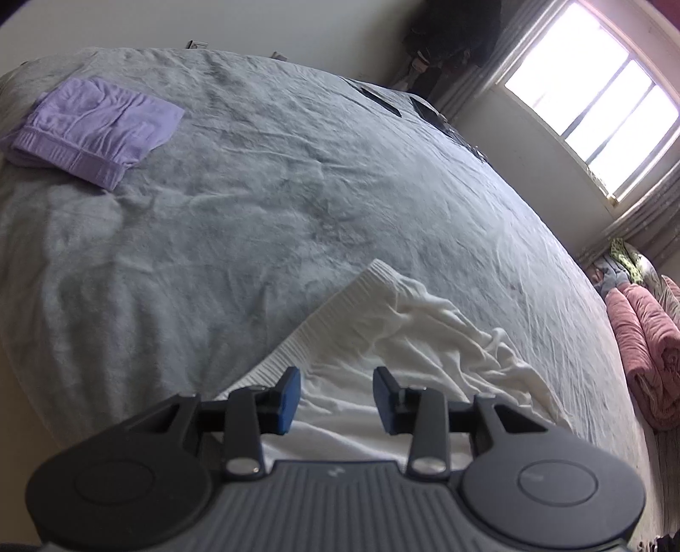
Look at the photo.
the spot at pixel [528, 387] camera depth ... 30 centimeters
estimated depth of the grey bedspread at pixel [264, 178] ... 30 centimeters
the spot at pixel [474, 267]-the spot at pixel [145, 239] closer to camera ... the spot at pixel [145, 239]
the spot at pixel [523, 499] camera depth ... 5 centimeters
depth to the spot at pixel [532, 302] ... 51 centimeters
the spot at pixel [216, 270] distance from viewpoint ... 21 centimeters
